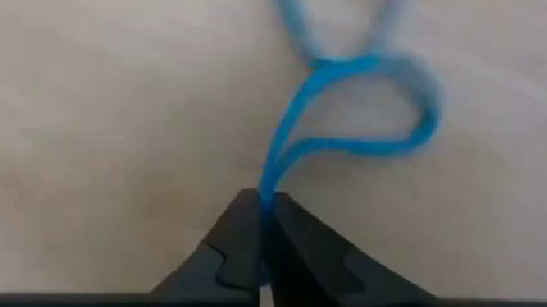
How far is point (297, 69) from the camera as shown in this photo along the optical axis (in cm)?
11.3

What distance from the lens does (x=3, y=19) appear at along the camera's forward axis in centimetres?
10.9

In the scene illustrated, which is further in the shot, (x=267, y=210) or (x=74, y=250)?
(x=74, y=250)

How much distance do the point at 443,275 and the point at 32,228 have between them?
0.393 feet

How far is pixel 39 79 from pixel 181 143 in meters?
0.045

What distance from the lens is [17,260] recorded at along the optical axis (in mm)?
119

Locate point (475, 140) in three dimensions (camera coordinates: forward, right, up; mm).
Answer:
(116, 53, 4)

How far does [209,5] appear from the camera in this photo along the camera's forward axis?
110 mm

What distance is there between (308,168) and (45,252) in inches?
3.24

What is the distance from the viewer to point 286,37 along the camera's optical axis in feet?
0.365

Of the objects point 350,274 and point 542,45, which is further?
point 542,45

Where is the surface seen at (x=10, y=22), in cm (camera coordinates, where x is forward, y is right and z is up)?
(10.9, -7.5, 3.8)

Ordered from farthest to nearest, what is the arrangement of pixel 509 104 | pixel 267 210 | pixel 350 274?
pixel 509 104 → pixel 267 210 → pixel 350 274

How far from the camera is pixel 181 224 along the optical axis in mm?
118

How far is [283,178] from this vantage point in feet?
0.385

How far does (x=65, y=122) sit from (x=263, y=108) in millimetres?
57

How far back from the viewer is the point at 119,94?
113 mm
